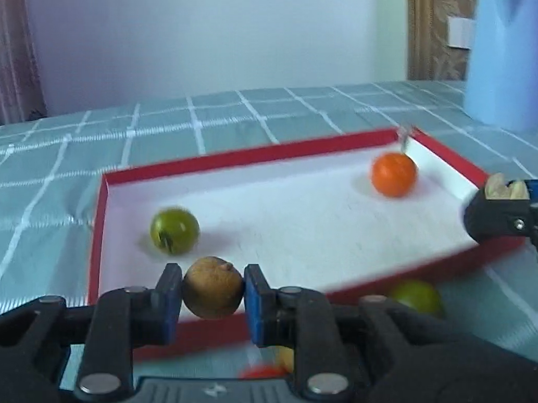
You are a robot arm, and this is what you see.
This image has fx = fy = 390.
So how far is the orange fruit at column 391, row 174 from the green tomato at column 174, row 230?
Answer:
194 millimetres
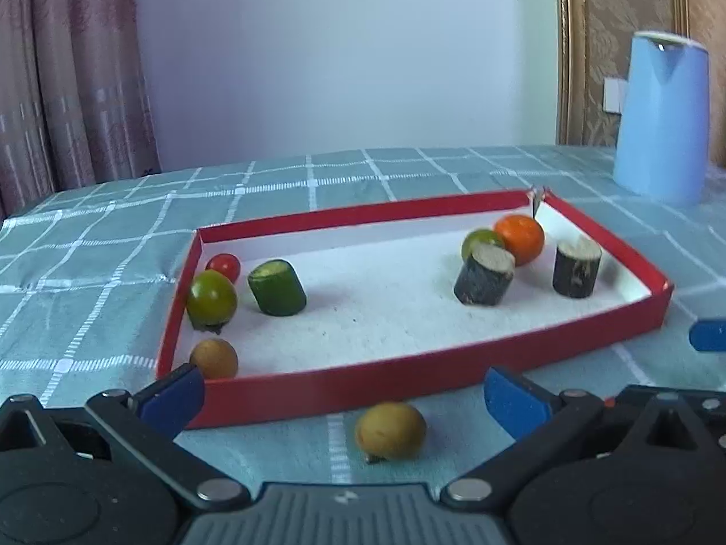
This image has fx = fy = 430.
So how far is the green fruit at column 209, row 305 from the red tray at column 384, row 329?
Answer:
112 millimetres
